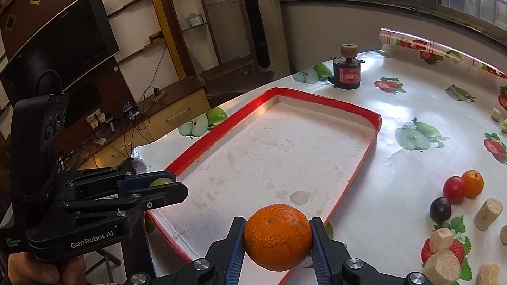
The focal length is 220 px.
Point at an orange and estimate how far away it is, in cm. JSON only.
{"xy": [277, 242], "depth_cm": 9.7}
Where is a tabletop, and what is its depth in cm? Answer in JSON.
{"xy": [411, 171], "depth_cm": 24.3}
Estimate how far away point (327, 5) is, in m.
1.356
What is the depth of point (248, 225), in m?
0.106
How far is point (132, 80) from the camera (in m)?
1.574
